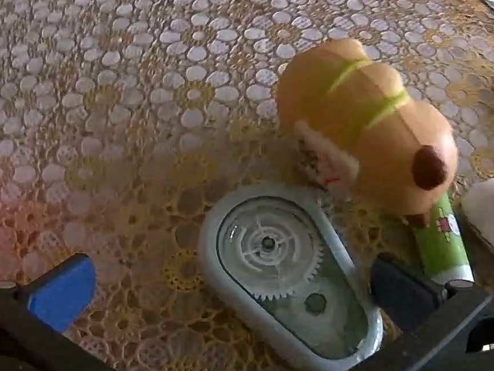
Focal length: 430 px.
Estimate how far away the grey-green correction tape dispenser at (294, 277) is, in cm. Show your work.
Physical size: about 4.6 cm
Endpoints: (235, 312), (346, 248)
Size in pixels = sqrt((346 - 235)^2 + (312 - 248)^2) = 128 px
Distance from the camera = focal length * physical size / size in pixels = 430 * 4.6 / 128 = 15.5 cm
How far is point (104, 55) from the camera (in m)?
0.234
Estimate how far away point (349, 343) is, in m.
0.132
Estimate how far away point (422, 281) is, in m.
0.110
